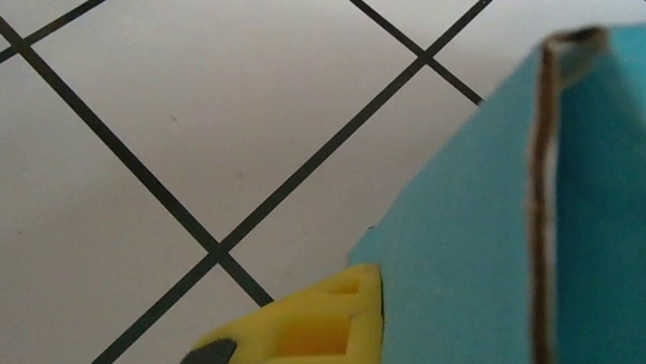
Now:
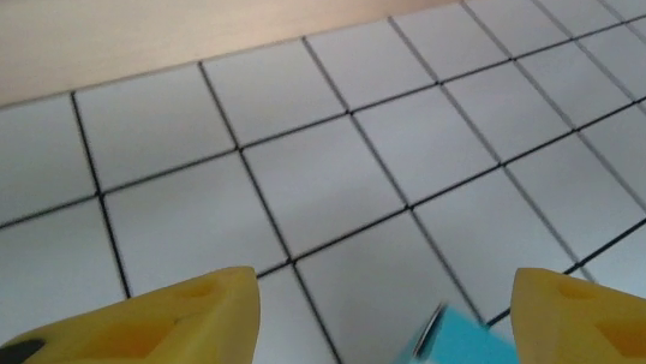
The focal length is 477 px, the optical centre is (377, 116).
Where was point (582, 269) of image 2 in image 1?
out of view
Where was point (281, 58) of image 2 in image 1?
out of view
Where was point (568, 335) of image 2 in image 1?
on the gripper
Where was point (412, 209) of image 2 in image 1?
out of view
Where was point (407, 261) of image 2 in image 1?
out of view
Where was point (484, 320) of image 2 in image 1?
[422, 47]
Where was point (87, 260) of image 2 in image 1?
out of view
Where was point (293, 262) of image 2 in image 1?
[27, 46]
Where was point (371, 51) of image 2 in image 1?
out of view
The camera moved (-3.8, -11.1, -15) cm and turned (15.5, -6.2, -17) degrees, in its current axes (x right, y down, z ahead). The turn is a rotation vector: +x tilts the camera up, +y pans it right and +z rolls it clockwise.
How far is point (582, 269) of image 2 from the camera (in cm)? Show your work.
Same point in image 1: out of view, so can't triangulate
Depth ≈ 37.0 cm
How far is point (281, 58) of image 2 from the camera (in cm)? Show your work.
Same point in image 1: out of view, so can't triangulate
Depth ≈ 43.8 cm
